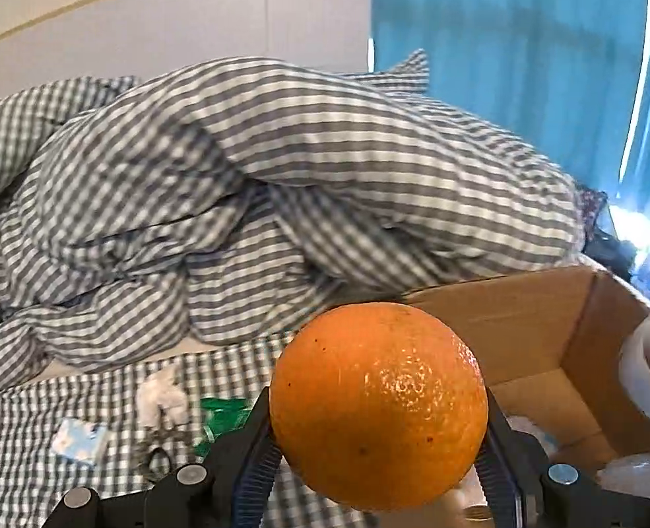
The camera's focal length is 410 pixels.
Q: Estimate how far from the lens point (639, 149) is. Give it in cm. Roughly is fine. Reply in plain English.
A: The camera depth at point (639, 149) is 172 centimeters.
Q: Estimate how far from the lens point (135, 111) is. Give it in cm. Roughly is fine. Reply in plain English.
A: The camera depth at point (135, 111) is 38 centimeters.
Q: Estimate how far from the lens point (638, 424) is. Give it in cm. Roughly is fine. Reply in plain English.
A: The camera depth at point (638, 424) is 29 centimeters.
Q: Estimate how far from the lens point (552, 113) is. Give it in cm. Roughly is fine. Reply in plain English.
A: The camera depth at point (552, 113) is 161 centimeters.
